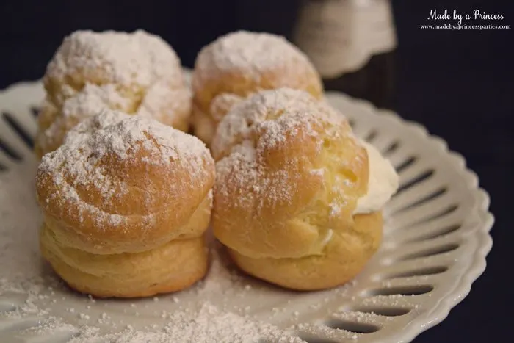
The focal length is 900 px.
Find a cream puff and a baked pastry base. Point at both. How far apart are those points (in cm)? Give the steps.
Cream puff: pixel (297, 191), depth ≈ 30.2 cm
Baked pastry base: pixel (128, 268), depth ≈ 30.1 cm
Difference in the image plane ≈ 6.2 cm
Depth difference = 30.2 - 30.1 = 0.1 cm
Distance = √(difference in the image plane² + depth difference²) = √(6.2² + 0.1²) = 6.2 cm
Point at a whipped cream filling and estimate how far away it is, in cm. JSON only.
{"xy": [377, 182], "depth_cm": 32.2}
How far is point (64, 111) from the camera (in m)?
0.34
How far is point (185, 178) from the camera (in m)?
0.30
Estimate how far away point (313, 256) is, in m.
0.31
